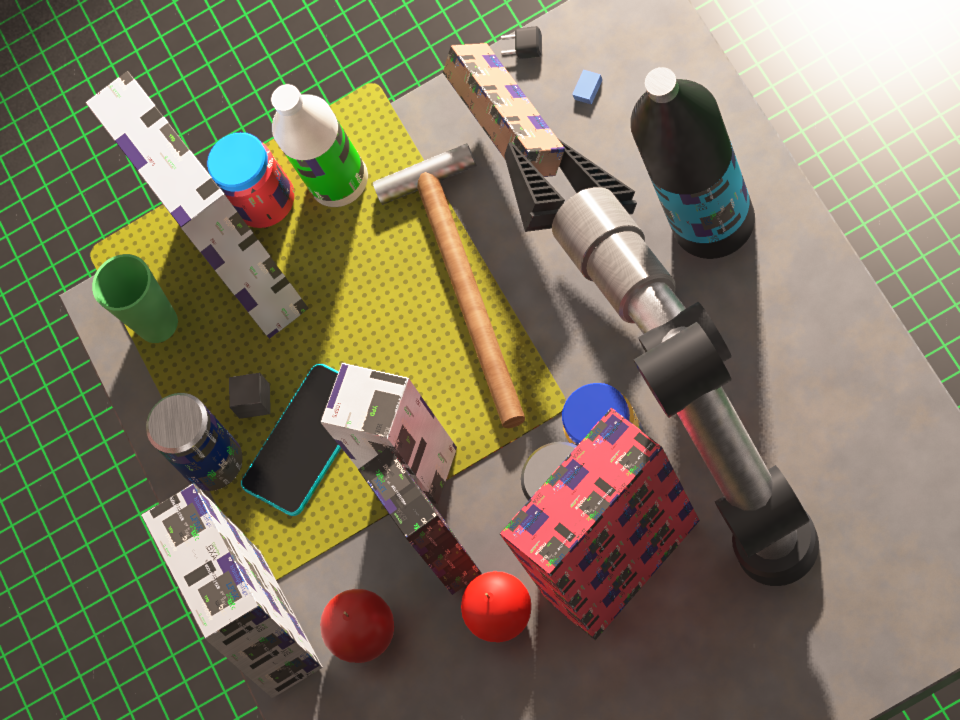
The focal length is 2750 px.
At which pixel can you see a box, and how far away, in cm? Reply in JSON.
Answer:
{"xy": [501, 106], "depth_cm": 286.4}

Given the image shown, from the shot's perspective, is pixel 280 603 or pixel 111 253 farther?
pixel 111 253

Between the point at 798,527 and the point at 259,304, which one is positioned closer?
the point at 798,527

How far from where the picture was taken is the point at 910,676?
2.647m

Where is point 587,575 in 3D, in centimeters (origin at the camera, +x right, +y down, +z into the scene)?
(10.2, 20.5, 261.9)

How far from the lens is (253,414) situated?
291.5 cm

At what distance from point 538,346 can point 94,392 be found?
39.68 inches

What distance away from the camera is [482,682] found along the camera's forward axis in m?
2.749

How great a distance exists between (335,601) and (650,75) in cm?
61.3

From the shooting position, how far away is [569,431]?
271.7cm

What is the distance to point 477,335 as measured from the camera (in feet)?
9.405

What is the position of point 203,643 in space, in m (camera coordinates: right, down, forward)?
(-0.354, 0.363, 3.520)

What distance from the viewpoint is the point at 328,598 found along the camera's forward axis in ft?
9.264

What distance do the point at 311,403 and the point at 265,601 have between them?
30.2cm

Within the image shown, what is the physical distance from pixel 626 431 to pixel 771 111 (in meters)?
1.132

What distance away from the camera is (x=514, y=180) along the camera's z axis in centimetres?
281.1

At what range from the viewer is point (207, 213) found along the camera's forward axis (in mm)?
2708

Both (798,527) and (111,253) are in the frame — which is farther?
(111,253)
